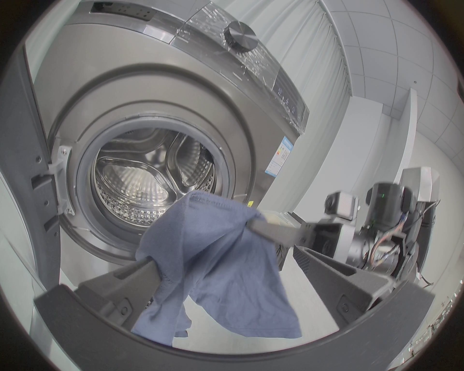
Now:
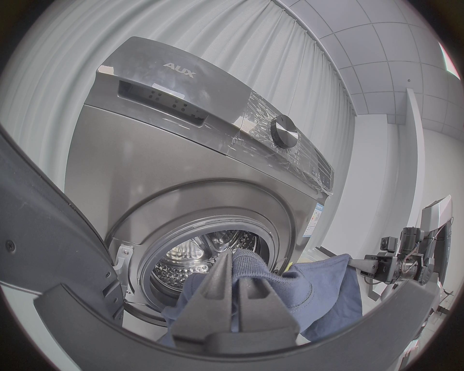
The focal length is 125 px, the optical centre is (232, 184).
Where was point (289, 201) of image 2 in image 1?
[245, 114]
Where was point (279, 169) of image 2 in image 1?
[232, 71]
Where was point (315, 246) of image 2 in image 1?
[287, 211]
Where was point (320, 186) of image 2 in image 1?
[288, 114]
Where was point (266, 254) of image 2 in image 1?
[220, 181]
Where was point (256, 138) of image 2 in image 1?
[203, 32]
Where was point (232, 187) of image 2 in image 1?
[172, 79]
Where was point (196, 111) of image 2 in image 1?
[146, 12]
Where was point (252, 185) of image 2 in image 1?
[197, 81]
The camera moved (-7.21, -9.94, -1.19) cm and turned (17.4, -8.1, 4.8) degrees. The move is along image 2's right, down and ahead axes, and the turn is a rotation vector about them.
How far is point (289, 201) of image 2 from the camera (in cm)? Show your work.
Match in image 1: (245, 114)
Lens distortion: too large to triangulate
Depth by eye: about 25.2 cm
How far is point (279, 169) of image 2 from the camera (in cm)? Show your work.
Match in image 1: (232, 71)
Lens distortion: too large to triangulate
Depth by eye: about 21.6 cm
